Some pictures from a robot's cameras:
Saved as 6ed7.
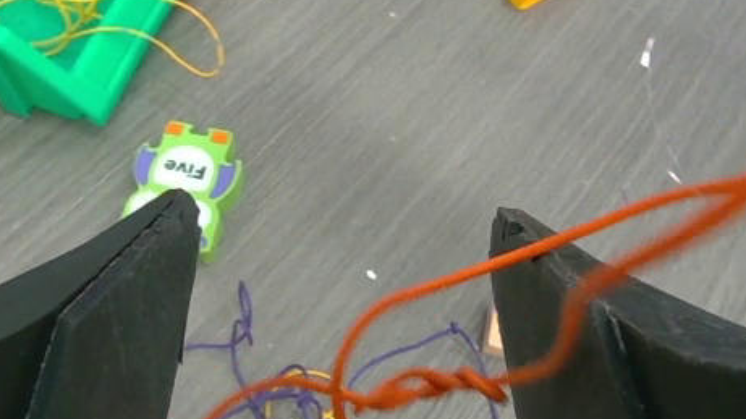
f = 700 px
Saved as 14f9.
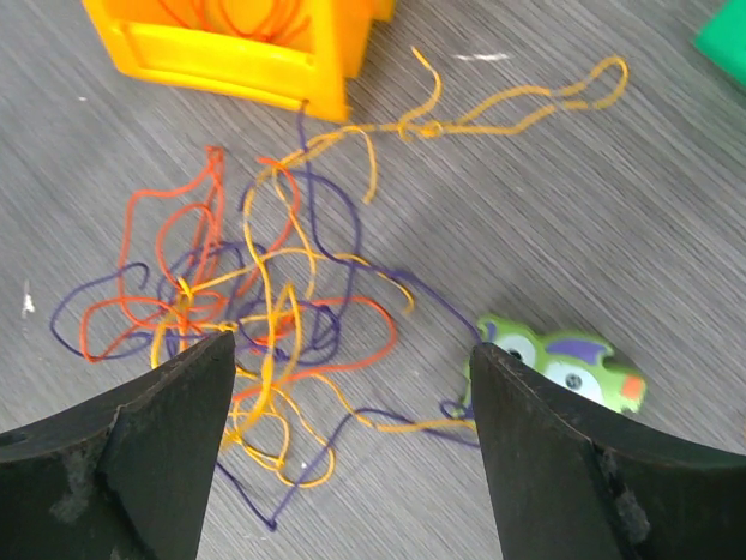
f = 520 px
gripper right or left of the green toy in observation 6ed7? Right.
